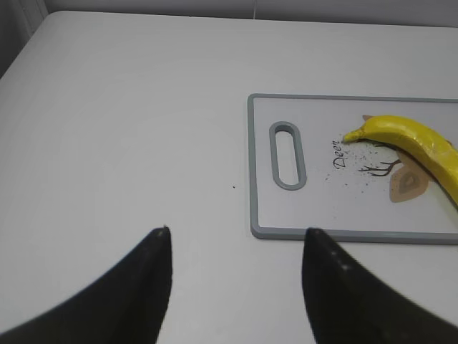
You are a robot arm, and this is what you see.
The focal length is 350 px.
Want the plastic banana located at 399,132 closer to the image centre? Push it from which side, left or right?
right
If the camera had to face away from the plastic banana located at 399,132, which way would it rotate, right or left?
left
